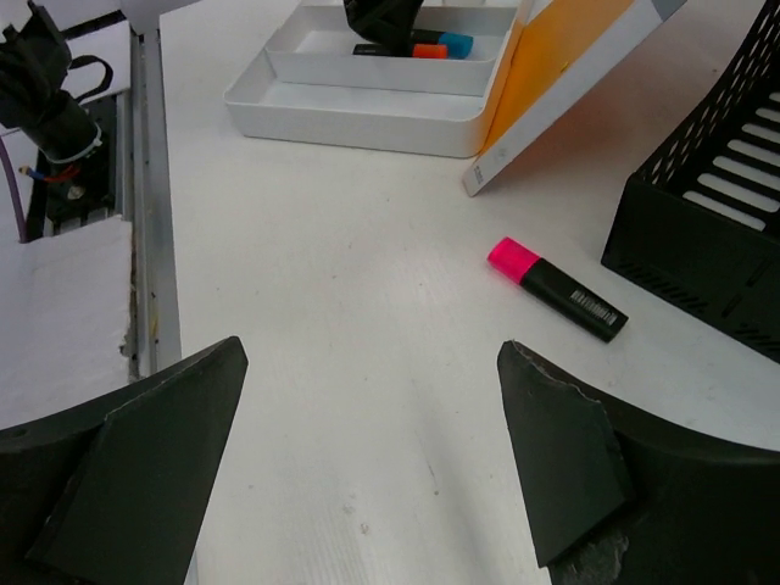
**Question:** Hey, the place where the blue-capped marker near (x=458, y=43) is: how would the pink highlighter near (x=524, y=267) have to move to get there, in the camera's left/right, up/down and forward/back?
**Answer:** 2.5 cm left; 24.7 cm up; 15.4 cm forward

**Question:** Is the pink highlighter near (x=524, y=267) wider than what fits between fingers that open to 4 cm? True or false?
**Answer:** false

